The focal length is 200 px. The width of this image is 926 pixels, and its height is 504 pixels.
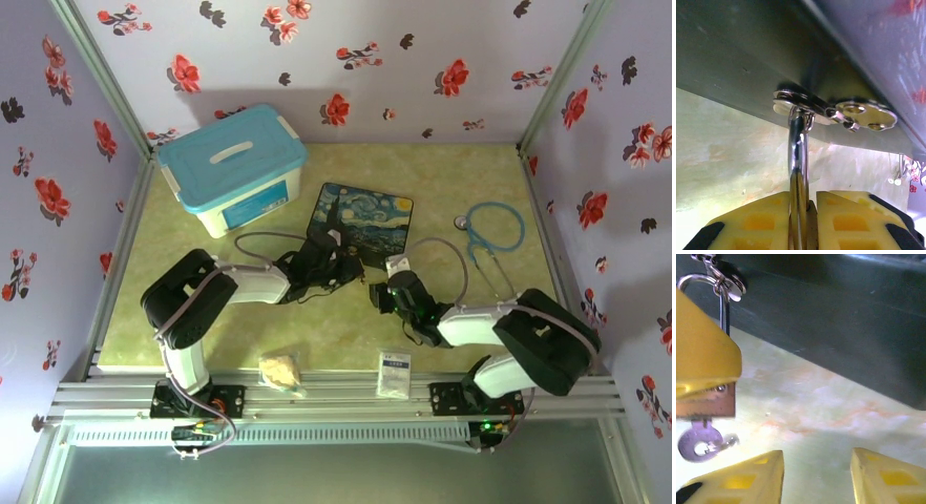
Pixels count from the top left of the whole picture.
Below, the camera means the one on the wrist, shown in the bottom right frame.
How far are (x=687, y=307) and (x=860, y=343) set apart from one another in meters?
0.069

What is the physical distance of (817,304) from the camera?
0.086 meters

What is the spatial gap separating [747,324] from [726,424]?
0.237ft

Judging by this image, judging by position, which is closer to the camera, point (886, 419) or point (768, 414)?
point (886, 419)

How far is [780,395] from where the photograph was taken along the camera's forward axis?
0.138 metres

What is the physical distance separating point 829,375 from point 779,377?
0.116 feet

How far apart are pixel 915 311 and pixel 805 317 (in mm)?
53

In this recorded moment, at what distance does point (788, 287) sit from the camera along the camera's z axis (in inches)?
3.47

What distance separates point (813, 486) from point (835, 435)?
0.030 meters

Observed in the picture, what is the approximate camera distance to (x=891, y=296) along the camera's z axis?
0.059m

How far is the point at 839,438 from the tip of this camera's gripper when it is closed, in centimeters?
2.8

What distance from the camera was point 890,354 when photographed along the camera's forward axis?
0.281 ft

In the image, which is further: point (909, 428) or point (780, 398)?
point (780, 398)

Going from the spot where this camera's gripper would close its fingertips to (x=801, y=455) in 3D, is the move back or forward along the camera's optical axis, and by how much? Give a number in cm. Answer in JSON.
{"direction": "forward", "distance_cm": 2.4}

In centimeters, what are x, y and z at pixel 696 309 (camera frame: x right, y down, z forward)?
(-3.7, -2.4, 7.3)

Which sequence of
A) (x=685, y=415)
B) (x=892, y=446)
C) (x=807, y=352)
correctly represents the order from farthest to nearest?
(x=807, y=352) > (x=892, y=446) > (x=685, y=415)

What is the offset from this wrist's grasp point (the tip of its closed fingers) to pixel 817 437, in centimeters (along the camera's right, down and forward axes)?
(0.2, -0.2, 2.7)

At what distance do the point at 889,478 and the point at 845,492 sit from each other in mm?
41

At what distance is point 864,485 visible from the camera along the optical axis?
0.069 metres

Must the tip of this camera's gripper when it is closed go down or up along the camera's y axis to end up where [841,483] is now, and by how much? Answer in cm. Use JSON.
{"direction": "down", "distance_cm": 1.9}

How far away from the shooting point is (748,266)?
9.1 centimetres

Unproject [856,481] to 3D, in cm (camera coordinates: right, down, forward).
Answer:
(2.3, 4.3, 8.4)

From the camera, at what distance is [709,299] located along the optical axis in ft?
0.491

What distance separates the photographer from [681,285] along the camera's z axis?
0.107 metres

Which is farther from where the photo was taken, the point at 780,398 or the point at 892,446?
the point at 780,398

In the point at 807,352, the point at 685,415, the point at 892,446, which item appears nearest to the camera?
the point at 685,415

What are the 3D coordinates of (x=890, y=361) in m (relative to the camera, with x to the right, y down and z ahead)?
(0.041, -0.008, 0.089)
